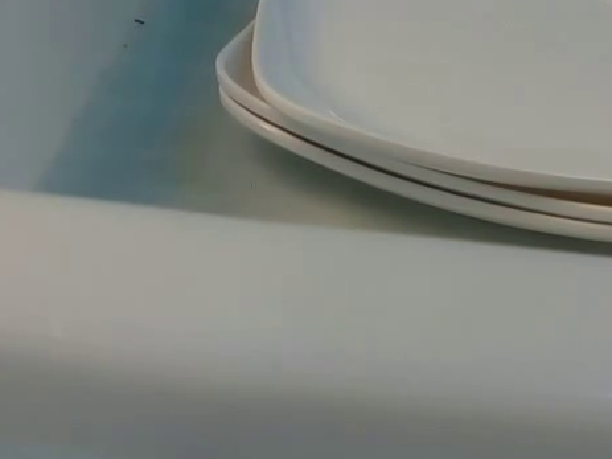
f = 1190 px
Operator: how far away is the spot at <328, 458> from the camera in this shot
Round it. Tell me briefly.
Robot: Roughly 13 centimeters.
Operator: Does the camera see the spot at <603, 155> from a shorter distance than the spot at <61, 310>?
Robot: No.
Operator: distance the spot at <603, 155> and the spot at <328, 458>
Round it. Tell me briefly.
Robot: Around 32 centimeters.
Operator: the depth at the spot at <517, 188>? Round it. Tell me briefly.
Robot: 38 centimeters from the camera.
